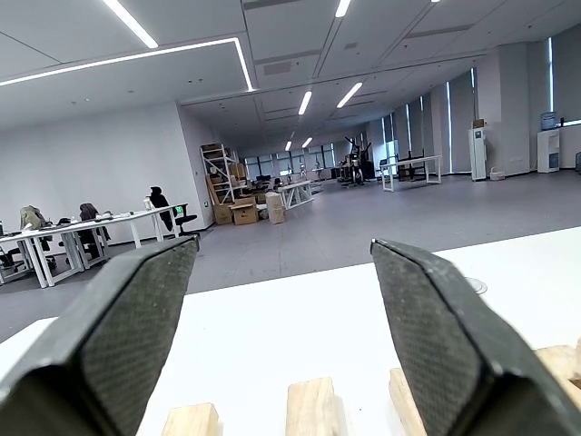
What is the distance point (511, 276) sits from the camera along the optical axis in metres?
0.370

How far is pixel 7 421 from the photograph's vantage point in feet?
0.130

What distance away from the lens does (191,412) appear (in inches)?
8.13

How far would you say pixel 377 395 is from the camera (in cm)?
21.9

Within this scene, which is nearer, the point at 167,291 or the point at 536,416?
the point at 536,416

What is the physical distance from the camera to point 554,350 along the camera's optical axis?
201mm

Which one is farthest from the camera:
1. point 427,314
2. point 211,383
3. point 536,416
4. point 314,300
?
point 314,300

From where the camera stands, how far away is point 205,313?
0.404 m

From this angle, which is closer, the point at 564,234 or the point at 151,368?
the point at 151,368

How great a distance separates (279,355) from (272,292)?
0.152 metres

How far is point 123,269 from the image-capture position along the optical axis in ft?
0.219

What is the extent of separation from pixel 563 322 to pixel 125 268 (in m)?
0.374

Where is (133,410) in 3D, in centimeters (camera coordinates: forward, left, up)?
(6.3, 3.6, -4.1)

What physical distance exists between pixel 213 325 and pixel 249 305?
2.29 inches

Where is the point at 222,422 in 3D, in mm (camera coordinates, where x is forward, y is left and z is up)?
(218, 53, -151)

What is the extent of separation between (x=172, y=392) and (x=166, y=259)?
24.2 cm

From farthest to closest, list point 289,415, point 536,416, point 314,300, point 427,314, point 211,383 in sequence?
1. point 314,300
2. point 211,383
3. point 289,415
4. point 427,314
5. point 536,416

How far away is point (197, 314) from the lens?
0.404 metres

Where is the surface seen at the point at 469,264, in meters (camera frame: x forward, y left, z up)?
(0.424, -0.276, -0.051)

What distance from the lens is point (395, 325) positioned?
3.25 inches

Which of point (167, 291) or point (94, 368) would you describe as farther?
point (167, 291)

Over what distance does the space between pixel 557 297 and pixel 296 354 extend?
30.1 centimetres

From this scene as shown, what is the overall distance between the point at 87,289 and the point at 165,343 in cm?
2.7
